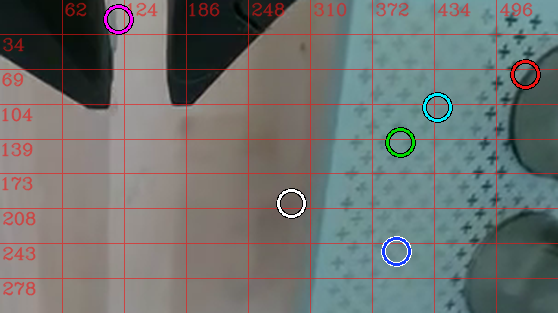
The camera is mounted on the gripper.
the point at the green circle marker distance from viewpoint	31.3 centimetres
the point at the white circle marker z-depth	45.8 centimetres
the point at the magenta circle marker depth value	37.2 centimetres
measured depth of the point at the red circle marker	33.5 centimetres
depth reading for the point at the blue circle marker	32.9 centimetres
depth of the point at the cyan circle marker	31.7 centimetres
